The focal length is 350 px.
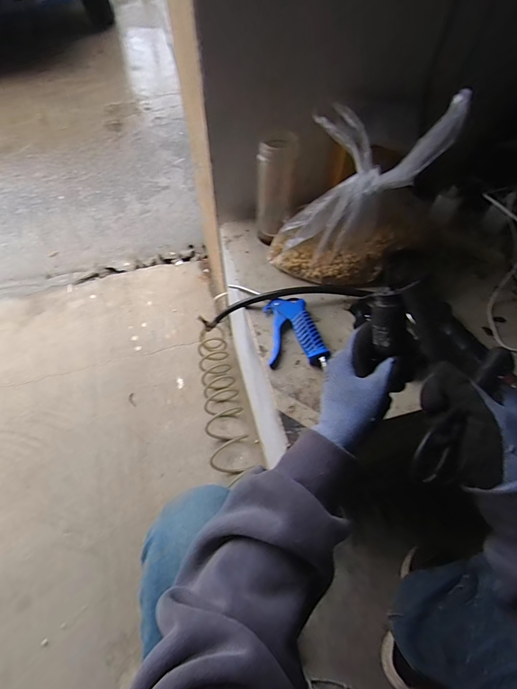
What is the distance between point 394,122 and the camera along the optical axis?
599 millimetres

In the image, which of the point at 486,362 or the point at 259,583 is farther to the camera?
the point at 486,362

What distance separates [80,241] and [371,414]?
4.418ft

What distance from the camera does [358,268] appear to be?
0.581 metres

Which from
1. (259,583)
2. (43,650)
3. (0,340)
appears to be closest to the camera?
(259,583)

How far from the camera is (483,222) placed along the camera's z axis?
56.6 centimetres

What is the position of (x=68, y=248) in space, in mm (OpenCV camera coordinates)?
(-710, -358, 1303)

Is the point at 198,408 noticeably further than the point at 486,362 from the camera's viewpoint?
Yes

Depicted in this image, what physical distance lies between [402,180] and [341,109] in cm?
16.2

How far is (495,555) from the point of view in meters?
0.314

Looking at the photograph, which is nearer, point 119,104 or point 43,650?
point 43,650

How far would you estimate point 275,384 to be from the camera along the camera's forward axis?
49.9 centimetres

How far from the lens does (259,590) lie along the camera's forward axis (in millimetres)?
285

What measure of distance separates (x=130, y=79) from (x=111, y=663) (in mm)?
2610

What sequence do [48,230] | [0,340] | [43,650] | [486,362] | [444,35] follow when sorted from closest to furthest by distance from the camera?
1. [486,362]
2. [444,35]
3. [43,650]
4. [0,340]
5. [48,230]

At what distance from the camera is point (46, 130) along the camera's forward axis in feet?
5.483

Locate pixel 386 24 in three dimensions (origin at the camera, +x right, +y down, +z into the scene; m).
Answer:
(0.200, -0.502, 0.548)

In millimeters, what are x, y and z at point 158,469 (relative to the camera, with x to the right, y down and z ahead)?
(-246, 306, 856)

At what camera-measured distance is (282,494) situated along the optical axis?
300 millimetres

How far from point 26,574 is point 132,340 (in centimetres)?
59.3

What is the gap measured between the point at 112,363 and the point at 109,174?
987 mm

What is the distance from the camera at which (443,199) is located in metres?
0.566

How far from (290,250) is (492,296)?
32.4 cm
